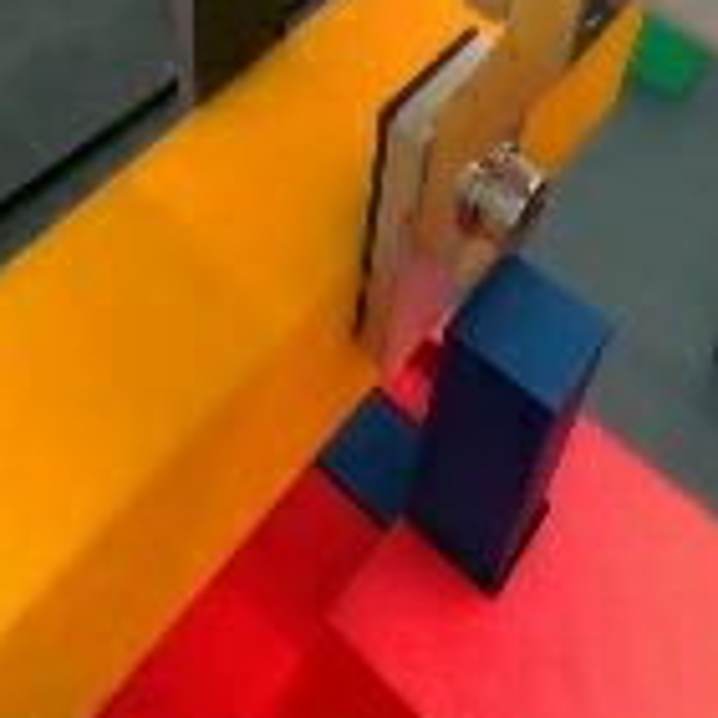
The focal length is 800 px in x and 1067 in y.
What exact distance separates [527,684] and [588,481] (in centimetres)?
5.7

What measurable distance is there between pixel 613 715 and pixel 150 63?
0.323 metres

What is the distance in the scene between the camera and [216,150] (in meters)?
0.132

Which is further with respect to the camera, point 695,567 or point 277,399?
point 695,567

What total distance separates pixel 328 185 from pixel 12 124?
10.94 inches

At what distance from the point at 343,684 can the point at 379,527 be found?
0.040 metres

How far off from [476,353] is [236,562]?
3.32 inches

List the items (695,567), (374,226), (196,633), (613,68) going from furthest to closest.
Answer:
1. (695,567)
2. (196,633)
3. (613,68)
4. (374,226)

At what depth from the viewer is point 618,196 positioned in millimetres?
418

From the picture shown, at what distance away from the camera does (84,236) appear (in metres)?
0.120

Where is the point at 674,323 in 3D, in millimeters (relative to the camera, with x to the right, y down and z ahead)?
(138, -12, 371)

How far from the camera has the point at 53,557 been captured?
0.095 m

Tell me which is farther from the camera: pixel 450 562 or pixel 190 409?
pixel 450 562

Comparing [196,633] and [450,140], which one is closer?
[450,140]

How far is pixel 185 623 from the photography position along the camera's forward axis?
21.4 cm

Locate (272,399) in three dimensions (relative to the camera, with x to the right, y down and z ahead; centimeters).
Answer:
(-1.3, 0.5, 12.1)

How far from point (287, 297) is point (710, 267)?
1.075 ft

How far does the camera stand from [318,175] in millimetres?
132

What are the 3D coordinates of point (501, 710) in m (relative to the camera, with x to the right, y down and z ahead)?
(0.035, 0.066, 0.204)

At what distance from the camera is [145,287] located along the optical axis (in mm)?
116

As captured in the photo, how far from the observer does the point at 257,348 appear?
0.373 feet

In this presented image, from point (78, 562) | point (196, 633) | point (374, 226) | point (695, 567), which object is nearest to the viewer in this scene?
point (78, 562)

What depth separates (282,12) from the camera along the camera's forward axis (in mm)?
145
